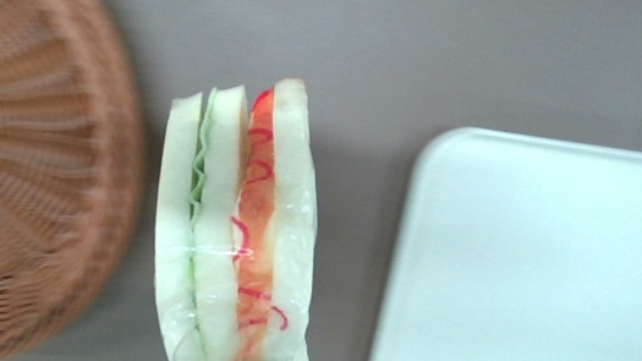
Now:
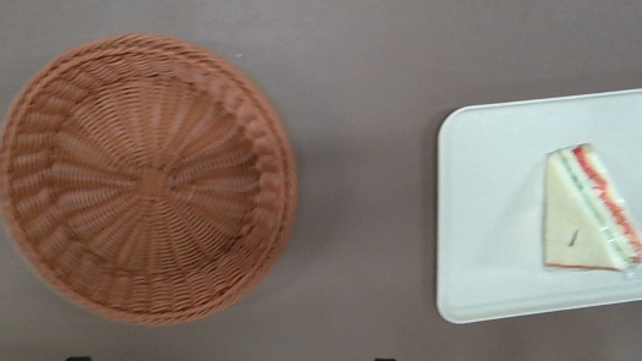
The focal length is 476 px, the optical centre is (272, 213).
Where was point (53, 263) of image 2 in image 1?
out of view
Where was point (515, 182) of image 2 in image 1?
[520, 270]
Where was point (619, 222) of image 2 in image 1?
out of view
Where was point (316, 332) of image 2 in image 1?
out of view
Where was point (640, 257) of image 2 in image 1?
out of view
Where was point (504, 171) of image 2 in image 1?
[507, 249]
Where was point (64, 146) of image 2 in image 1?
out of view
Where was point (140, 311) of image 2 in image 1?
out of view
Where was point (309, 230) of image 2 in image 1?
hidden
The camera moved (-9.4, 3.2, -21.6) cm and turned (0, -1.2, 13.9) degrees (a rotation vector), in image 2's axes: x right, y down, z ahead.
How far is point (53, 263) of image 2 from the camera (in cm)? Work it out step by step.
In image 1: out of view, so can't triangulate
Depth by eye ≈ 49.3 cm
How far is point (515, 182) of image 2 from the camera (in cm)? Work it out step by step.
In image 1: (520, 270)
Lens distortion: small
Without the rotation = (520, 270) rotated by (0, 1.2, -13.9) degrees = (539, 207)
Disparity in y = 207 - 182 = 25 px
Pixels from centre = 207 - 213 = -6 px
Depth = (focal length · move down - pixels from centre · move ahead) / disparity = (476 · 3.2 - (-6) · (-21.6)) / 25 = (1523.2 - 129.6) / 25 = 1393.6 / 25 = 55.7 cm
